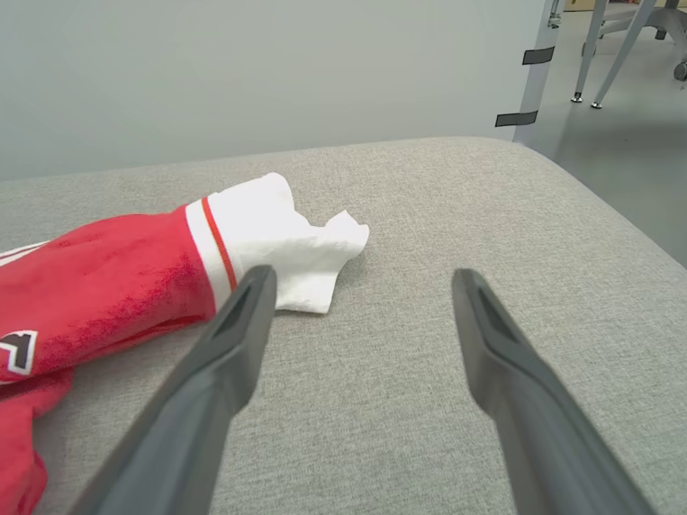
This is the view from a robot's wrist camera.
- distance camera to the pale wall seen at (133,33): 52 cm.
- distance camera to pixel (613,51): 181 cm.
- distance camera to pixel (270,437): 20 cm.
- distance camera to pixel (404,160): 41 cm.
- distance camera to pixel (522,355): 8 cm.
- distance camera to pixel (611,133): 134 cm.
